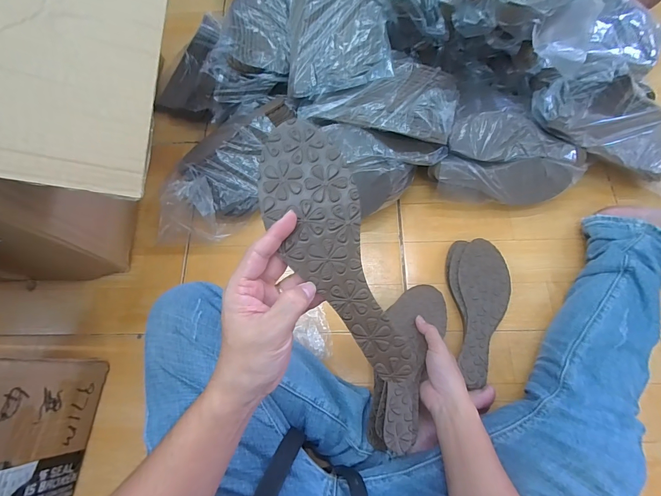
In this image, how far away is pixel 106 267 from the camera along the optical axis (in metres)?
0.60

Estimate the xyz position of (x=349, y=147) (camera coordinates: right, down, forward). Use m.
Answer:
(0.032, -0.170, 0.581)

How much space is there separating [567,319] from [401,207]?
1.051ft

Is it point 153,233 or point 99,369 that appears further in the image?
point 153,233

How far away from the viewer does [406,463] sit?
43.7 centimetres

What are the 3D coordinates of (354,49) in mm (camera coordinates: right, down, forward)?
(39, -325, 561)

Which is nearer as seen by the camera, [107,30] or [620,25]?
[107,30]

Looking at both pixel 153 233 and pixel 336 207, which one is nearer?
pixel 336 207

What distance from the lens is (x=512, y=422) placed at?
16.99 inches

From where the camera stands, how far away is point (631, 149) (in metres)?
0.60

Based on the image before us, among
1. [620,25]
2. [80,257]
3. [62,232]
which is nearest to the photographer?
[62,232]

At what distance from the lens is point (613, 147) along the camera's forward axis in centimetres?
60.5

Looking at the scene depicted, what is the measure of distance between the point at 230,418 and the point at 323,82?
1.704 ft

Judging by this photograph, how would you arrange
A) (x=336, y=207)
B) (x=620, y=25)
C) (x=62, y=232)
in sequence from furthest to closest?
1. (x=620, y=25)
2. (x=62, y=232)
3. (x=336, y=207)

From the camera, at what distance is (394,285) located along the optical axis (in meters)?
0.60

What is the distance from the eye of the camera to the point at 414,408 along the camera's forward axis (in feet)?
1.47

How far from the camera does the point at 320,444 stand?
480mm

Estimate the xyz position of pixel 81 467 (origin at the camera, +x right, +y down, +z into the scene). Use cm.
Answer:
(-38.4, 33.8, 53.0)

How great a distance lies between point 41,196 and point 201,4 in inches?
31.18

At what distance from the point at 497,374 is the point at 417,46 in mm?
593

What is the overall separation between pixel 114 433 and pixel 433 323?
557mm

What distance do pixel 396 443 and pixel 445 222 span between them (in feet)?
1.28

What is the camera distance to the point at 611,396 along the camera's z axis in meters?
0.43
